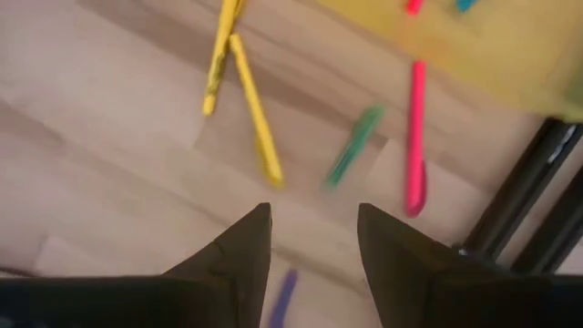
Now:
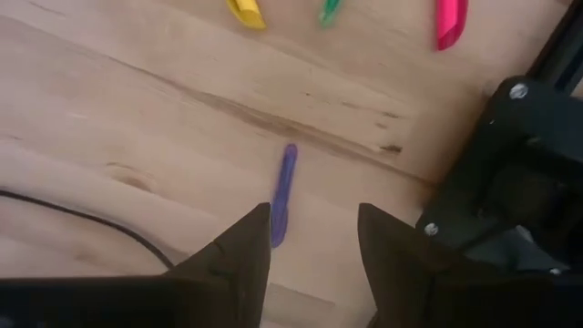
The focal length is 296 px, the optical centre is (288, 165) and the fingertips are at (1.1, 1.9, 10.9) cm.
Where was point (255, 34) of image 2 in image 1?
[278, 190]
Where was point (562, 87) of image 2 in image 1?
[490, 254]
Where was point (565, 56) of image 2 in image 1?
[491, 233]
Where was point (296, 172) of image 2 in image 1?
[295, 291]
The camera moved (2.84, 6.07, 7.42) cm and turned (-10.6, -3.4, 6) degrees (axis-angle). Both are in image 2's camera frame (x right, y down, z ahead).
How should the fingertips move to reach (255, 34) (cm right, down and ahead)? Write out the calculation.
In image 1: (278, 190)
Lens distortion: small
Without the rotation = (278, 190) rotated by (10.6, 3.4, -6) degrees = (295, 135)
Parallax in y = 135 - 34 = 101 px
Pixels from centre = 135 - 165 = -30 px
Depth = (focal length × move down - pixels from centre × move ahead) / parallax = (296 × 6.07 - (-30) × 7.42) / 101 = (1796.72 - (-222.6)) / 101 = 2019.32 / 101 = 20.0 cm
Right of the camera ≈ -2.2 cm
Down from the camera ≈ -9.0 cm
Offset = (right, down, depth) - fingertips = (-2.2, -9.0, 20.0) - (1.1, 1.9, 10.9) = (-3.3, -10.9, 9.1) cm
Between the fingers? no
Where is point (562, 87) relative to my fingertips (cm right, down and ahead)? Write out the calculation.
In image 1: (490, 254)
Lens distortion: small
Without the rotation = (490, 254) rotated by (10.6, 3.4, -6) degrees = (515, 177)
Parallax in y = 177 - 87 = 90 px
Pixels from centre = 177 - 165 = 12 px
Depth = (focal length × move down - pixels from centre × move ahead) / parallax = (296 × 6.07 - 12 × 7.42) / 90 = (1796.72 - 89.04) / 90 = 1707.68 / 90 = 19.0 cm
Right of the camera ≈ 17.9 cm
Down from the camera ≈ -5.1 cm
Offset = (right, down, depth) - fingertips = (17.9, -5.1, 19.0) - (1.1, 1.9, 10.9) = (16.8, -7.0, 8.1) cm
Between the fingers? no
